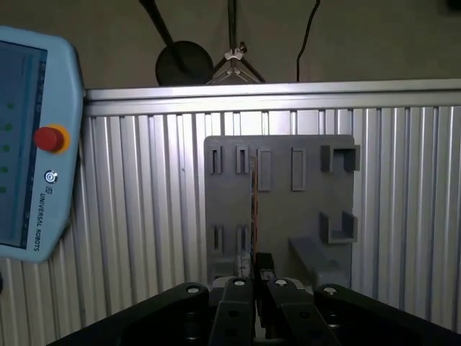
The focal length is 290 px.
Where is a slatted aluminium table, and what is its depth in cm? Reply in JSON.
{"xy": [144, 215], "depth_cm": 40.7}
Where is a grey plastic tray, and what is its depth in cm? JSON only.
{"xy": [302, 210], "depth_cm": 39.6}
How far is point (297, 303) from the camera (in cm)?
10.1
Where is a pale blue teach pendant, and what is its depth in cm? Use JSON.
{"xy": [29, 144], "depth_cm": 35.9}
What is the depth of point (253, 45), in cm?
121.9
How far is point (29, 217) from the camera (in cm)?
37.0
